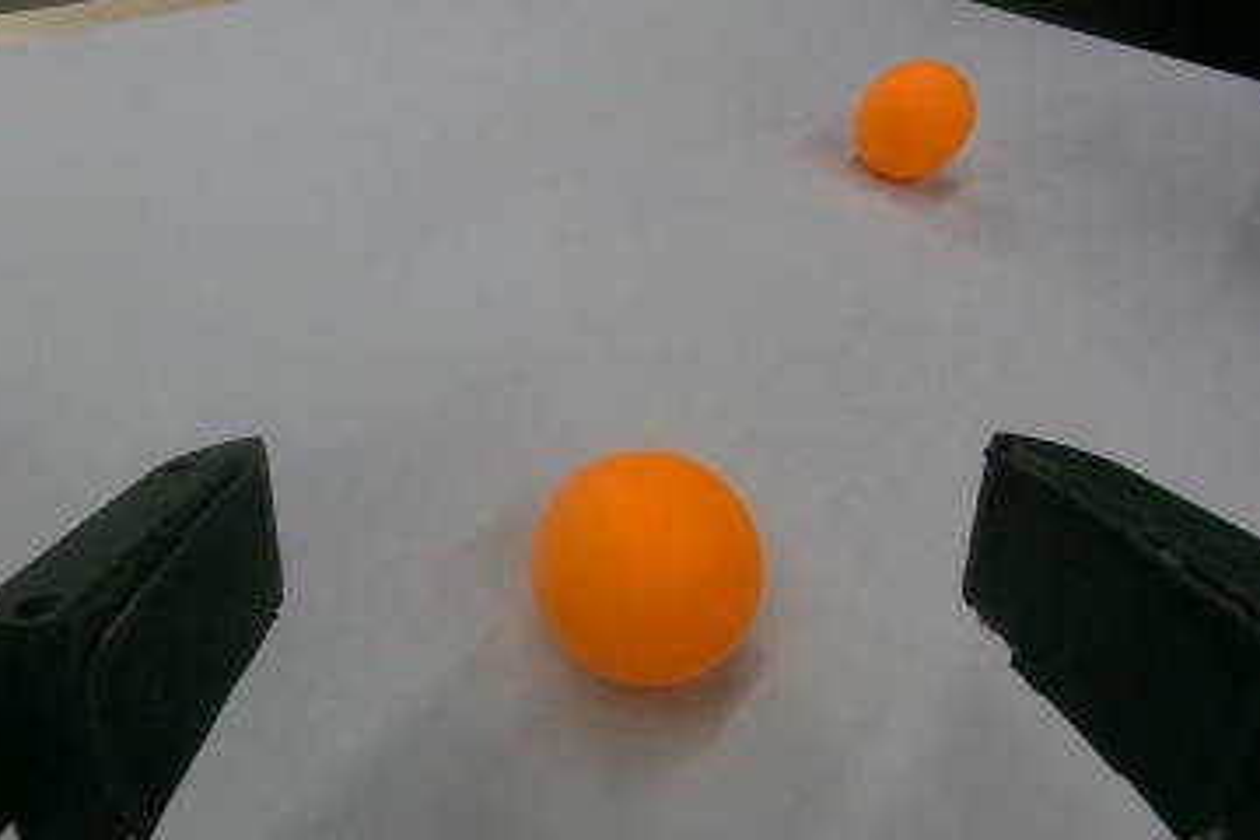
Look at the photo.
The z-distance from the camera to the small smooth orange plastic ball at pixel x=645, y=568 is 12 cm.
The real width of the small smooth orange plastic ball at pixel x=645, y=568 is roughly 4 cm.
